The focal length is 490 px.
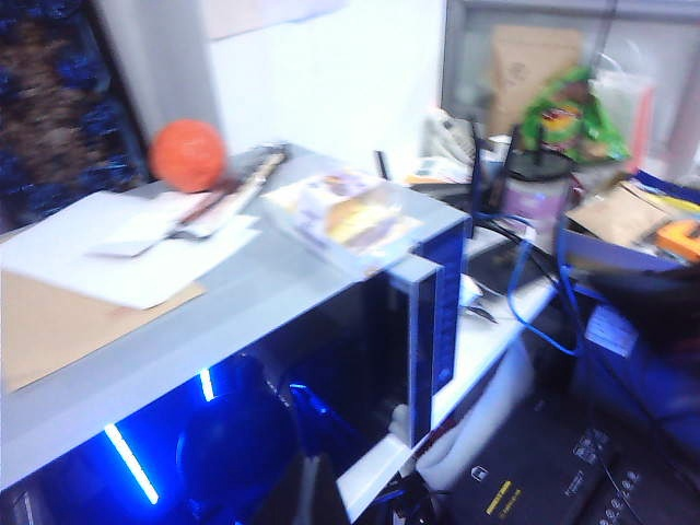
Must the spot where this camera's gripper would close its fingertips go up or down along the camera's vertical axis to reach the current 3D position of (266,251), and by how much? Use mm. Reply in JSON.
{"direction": "up", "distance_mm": 49}

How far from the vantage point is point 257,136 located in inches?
32.73

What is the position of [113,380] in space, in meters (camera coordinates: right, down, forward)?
(-0.163, 0.077, 0.331)

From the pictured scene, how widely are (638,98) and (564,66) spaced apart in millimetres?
166

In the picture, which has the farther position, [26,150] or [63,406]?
[26,150]

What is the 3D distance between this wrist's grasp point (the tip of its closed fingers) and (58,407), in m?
0.287

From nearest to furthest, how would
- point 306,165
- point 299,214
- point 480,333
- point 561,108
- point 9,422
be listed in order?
point 9,422 → point 299,214 → point 306,165 → point 480,333 → point 561,108

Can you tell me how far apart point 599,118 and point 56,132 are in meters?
0.939

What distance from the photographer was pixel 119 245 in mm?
462

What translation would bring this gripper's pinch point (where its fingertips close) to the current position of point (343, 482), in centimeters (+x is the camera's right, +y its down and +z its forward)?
(-0.7, 20.0, 44.6)

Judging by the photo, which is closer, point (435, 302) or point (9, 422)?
point (9, 422)

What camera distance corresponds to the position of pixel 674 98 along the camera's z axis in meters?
1.009

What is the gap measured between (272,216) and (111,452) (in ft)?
0.794

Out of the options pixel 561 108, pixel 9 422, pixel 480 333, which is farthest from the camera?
pixel 561 108

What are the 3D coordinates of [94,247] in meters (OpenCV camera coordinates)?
(-0.246, -0.015, 0.463)

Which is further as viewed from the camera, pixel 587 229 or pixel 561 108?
pixel 561 108

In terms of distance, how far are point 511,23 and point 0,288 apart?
1.157 m

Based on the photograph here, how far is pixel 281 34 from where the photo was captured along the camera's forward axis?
0.794 meters

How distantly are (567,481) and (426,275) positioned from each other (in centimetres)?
57.1

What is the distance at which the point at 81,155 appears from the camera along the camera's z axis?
0.676 metres

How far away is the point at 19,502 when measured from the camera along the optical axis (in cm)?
27.8

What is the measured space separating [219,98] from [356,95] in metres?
0.318

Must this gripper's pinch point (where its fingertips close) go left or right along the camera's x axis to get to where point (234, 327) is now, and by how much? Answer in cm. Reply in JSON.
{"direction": "left", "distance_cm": 8.4}

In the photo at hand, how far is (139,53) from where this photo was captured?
32.49 inches

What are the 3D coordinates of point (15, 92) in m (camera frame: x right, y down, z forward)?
(-0.433, -0.216, 0.626)

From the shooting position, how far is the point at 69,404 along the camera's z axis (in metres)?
0.315

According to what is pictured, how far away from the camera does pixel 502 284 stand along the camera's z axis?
2.609 feet
